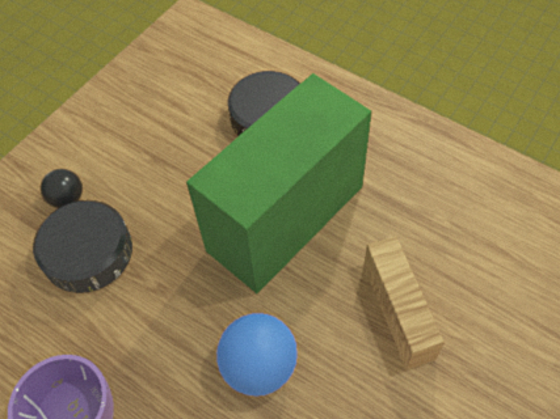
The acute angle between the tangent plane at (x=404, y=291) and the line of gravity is 90 degrees.
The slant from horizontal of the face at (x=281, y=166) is 0 degrees.
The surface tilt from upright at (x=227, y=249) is 0 degrees.
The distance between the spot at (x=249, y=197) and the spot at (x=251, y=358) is 5.0 in.
